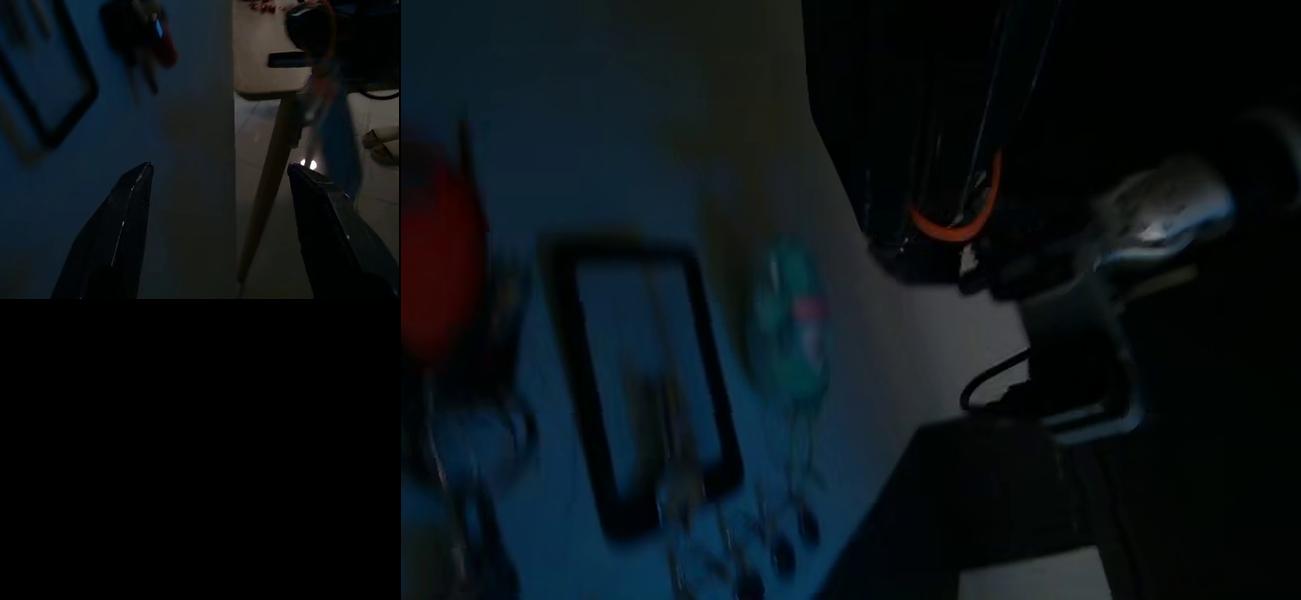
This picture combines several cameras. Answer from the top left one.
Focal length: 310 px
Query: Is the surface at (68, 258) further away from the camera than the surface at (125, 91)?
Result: No
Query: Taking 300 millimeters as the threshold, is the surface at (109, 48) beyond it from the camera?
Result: No
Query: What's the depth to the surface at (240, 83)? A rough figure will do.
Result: Estimated at 493 millimeters.
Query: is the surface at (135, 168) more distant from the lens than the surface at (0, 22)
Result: No
